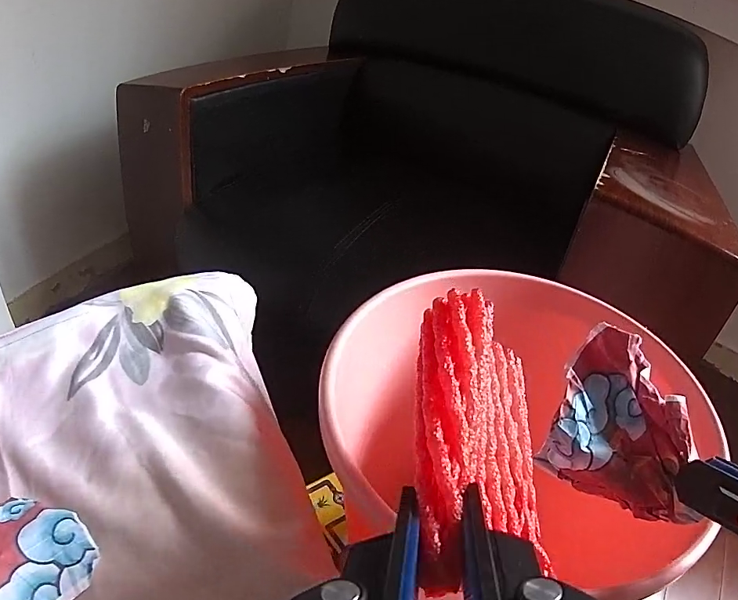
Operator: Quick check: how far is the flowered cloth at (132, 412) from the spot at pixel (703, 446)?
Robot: 31.8 cm.
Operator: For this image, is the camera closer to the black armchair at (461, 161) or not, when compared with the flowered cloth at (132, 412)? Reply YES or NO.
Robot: NO.
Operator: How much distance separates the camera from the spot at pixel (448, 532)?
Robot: 10.0 cm.
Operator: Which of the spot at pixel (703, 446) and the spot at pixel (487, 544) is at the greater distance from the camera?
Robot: The spot at pixel (703, 446).
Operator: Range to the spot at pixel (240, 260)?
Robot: 63.4 cm.
